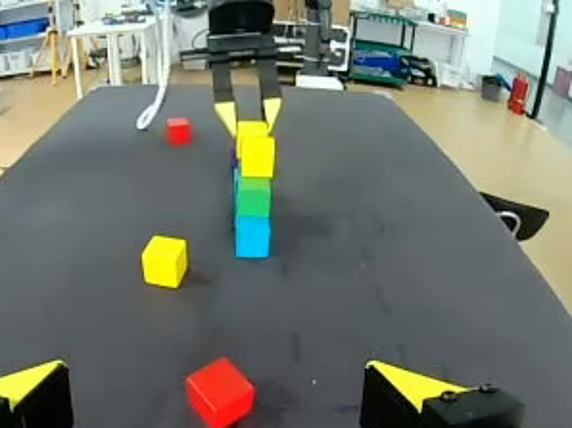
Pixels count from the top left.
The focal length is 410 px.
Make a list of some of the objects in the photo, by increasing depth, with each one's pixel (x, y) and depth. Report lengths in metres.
- yellow cube: [164, 260], 0.332 m
- green cube: [254, 194], 0.369 m
- blue cube: [252, 235], 0.372 m
- yellow cube: [256, 152], 0.375 m
- red cube: [179, 131], 0.588 m
- black office chair: [524, 221], 0.868 m

